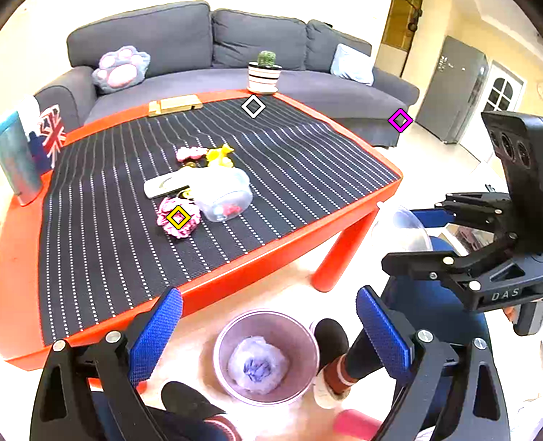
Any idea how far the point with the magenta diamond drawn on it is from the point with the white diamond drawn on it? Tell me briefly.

approx 150.8 cm

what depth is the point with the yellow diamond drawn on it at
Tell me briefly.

Maybe 19.6 cm.

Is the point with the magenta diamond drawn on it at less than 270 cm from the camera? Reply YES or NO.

YES

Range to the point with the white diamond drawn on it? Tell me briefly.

Roughly 49.2 cm from the viewpoint.

